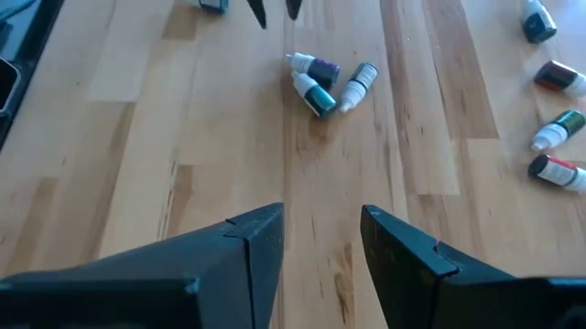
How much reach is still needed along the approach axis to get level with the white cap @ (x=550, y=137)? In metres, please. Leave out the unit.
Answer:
0.132
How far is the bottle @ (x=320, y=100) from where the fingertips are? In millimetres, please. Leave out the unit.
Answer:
147
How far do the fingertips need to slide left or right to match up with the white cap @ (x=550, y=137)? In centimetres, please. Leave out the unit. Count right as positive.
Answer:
+19.0
